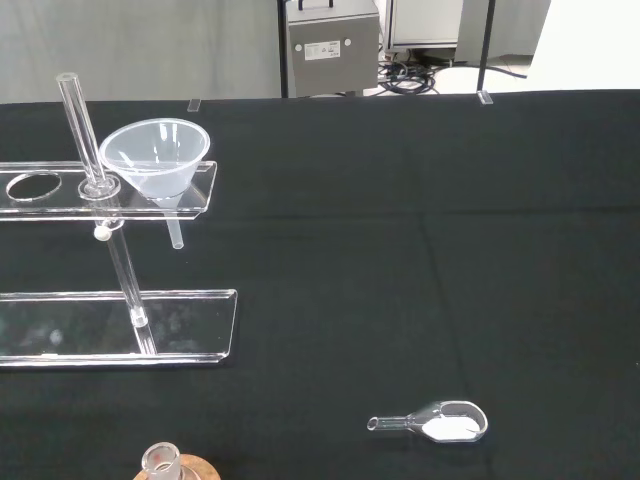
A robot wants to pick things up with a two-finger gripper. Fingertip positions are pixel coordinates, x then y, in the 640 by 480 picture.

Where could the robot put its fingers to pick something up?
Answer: [[441, 400], [449, 453]]

